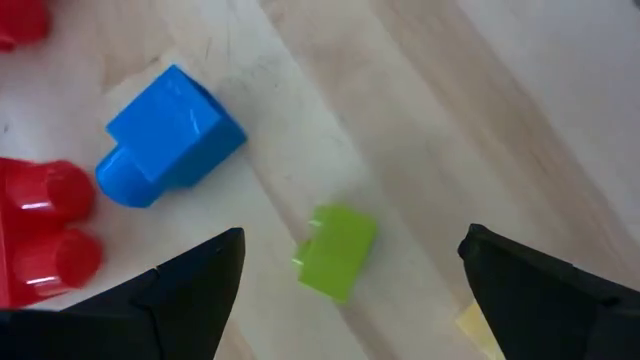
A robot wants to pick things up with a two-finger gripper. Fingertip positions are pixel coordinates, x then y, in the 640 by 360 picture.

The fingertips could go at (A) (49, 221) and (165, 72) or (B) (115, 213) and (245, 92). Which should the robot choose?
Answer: B

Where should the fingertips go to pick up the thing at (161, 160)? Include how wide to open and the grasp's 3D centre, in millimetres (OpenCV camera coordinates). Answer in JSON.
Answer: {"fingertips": [[115, 222], [237, 73]], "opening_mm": 88, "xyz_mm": [-67, -16, 147]}

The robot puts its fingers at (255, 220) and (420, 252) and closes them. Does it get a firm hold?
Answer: Yes

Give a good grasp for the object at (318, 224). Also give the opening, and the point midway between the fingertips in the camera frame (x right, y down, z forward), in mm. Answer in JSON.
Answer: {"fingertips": [[283, 223], [384, 271]], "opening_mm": 49, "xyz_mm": [5, 28, 143]}

